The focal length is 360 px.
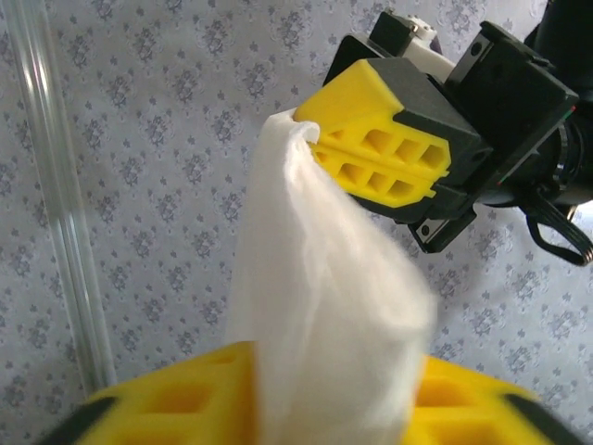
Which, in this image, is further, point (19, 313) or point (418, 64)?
point (19, 313)

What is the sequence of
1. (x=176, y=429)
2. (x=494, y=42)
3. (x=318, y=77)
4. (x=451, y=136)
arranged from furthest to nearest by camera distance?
(x=318, y=77) → (x=494, y=42) → (x=451, y=136) → (x=176, y=429)

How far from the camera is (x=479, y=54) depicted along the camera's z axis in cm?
16.6

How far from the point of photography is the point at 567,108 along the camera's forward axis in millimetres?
134

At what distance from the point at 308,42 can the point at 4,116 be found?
1.548ft

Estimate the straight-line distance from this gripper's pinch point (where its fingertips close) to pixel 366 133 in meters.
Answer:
0.084

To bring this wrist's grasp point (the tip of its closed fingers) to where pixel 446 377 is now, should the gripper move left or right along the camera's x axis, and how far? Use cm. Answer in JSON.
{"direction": "right", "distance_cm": 2.7}

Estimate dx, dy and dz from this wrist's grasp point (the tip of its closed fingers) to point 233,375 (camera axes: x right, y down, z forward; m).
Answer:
(-0.015, -0.005, -0.021)

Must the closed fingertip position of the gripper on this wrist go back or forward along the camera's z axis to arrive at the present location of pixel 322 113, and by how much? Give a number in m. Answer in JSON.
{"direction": "forward", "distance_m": 0.045}

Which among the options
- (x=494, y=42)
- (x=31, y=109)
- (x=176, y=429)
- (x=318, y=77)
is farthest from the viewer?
(x=31, y=109)

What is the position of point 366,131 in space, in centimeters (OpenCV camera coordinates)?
(2.4, -3.4, 13.5)

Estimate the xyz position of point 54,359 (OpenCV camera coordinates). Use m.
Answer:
(-0.435, 0.240, 0.633)

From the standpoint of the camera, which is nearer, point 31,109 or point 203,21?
point 203,21

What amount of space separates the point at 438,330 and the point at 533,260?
18.0 cm

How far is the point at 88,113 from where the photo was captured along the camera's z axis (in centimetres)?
60.1

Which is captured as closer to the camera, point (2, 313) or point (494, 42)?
point (494, 42)

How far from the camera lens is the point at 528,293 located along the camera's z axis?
55.8 centimetres

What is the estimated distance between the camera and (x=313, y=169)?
0.096m

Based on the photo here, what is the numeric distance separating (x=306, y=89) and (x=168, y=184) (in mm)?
278

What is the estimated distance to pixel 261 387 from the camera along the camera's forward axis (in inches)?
2.86

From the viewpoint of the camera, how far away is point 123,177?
2.036 feet

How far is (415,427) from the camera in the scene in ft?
0.179

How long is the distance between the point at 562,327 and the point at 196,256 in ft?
1.990

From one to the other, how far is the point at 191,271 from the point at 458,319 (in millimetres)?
459

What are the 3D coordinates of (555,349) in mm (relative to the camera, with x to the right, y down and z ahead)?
(405, 201, 573)

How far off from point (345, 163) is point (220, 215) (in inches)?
19.17

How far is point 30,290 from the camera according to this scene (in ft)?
1.924
